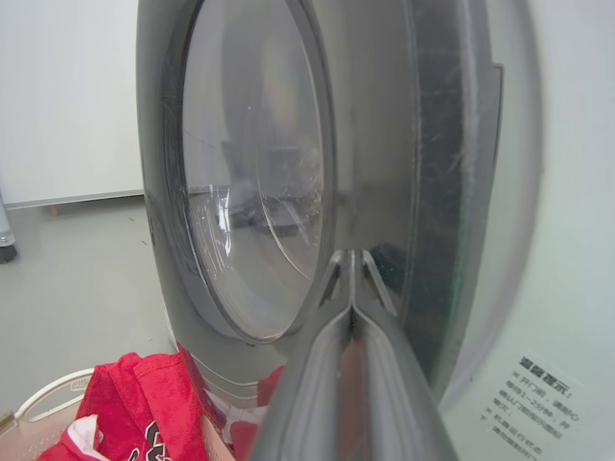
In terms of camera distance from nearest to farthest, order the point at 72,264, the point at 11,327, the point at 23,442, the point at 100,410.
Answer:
the point at 23,442 → the point at 100,410 → the point at 11,327 → the point at 72,264

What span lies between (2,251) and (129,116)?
1.680 feet

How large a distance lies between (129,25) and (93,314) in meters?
0.804

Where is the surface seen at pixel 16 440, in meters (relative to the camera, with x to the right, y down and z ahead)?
(-0.325, 0.234, 0.348)

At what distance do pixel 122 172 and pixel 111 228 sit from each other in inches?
7.49

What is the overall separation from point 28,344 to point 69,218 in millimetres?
578

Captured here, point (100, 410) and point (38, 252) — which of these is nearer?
point (100, 410)

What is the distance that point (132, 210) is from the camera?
1.207m

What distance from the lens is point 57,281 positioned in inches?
31.48

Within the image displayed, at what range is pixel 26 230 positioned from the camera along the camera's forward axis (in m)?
0.987

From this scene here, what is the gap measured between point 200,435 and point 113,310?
1.569ft

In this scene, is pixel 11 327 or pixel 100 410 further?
pixel 11 327

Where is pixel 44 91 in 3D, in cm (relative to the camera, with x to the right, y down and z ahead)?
(-70.2, -37.0, 91.4)

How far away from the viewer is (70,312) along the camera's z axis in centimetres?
71.7

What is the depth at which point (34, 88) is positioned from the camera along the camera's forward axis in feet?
2.942

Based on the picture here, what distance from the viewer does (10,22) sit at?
81.9 centimetres

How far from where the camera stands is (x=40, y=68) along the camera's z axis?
888mm

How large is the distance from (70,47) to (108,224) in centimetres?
50.3

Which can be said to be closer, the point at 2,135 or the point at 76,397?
the point at 76,397

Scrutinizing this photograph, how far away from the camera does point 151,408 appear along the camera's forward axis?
0.388 m

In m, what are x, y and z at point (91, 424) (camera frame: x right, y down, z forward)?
(-0.270, 0.243, 0.395)

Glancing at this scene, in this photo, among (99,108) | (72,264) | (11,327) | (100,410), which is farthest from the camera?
(99,108)

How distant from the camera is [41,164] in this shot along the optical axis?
972mm
